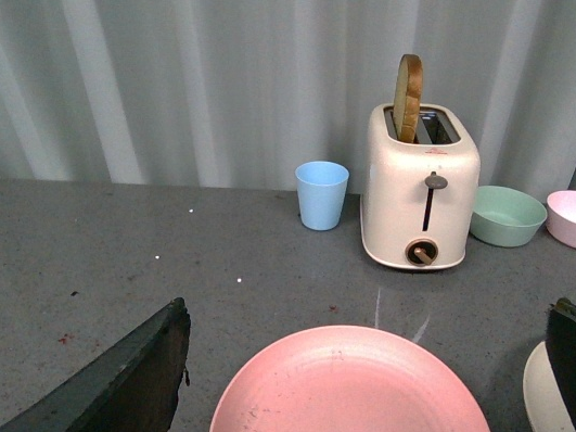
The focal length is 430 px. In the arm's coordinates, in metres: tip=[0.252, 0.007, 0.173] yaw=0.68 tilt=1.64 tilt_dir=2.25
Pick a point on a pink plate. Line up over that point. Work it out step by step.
Pink plate: pixel (349, 406)
Spot straight below the gripper: below the image
Gap right in the image ≈ 0.019 m
Gap up in the image ≈ 0.201 m
Image right, in the arm's axes = (cos(yaw), sin(yaw)) = (cos(0.68), sin(0.68)) = (0.778, 0.629)
Image up, in the arm's axes = (-sin(yaw), cos(yaw)) = (-0.629, 0.778)
Move = gap right * image right + gap up * image up = 0.019 * (0.778, 0.629) + 0.201 * (-0.629, 0.778) = (-0.112, 0.168) m
Goal = tip + move = (0.252, 0.007) + (-0.112, 0.168) = (0.140, 0.175) m
Distance to move = sqrt((-0.112)^2 + 0.168^2) = 0.202 m
Lined up already (within 0.02 m)? 0.202 >= 0.02, so no
